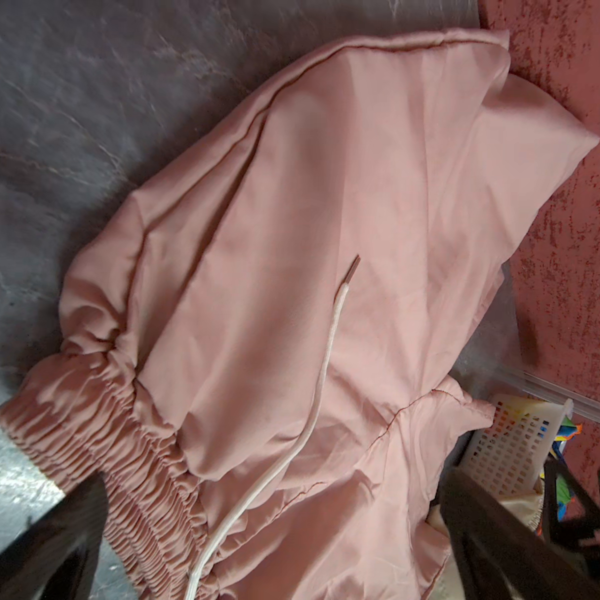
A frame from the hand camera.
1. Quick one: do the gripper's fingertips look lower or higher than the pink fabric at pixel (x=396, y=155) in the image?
lower
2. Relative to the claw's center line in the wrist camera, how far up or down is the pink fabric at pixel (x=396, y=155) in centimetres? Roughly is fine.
up by 7 centimeters
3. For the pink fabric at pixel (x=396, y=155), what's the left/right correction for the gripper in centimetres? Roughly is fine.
right by 8 centimeters
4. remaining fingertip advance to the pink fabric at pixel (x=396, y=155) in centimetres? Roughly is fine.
about 17 centimeters
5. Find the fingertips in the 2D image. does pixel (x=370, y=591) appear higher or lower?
lower
